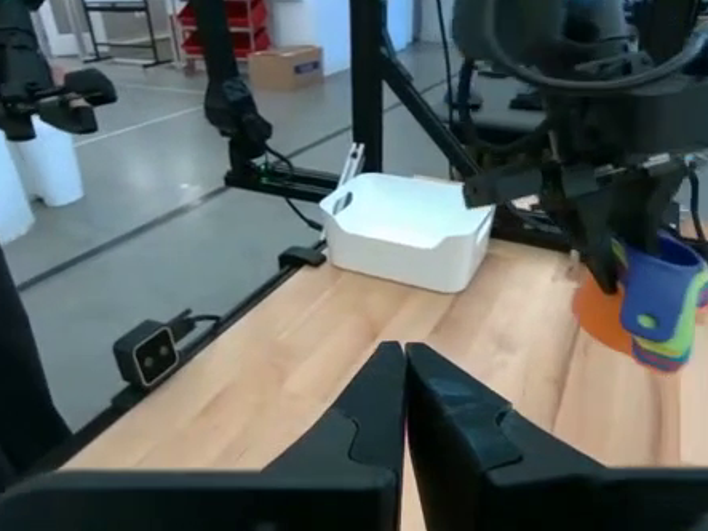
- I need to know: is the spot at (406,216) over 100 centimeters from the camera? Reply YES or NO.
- NO
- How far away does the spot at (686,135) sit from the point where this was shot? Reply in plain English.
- It's about 27.1 centimeters away.
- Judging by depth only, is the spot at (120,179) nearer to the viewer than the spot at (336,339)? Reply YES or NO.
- NO
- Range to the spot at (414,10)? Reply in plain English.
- I'd say 507.7 centimeters.
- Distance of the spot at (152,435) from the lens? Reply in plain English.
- The depth is 42.8 centimeters.
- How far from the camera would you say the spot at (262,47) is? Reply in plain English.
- The camera is 564.4 centimeters from the spot at (262,47).
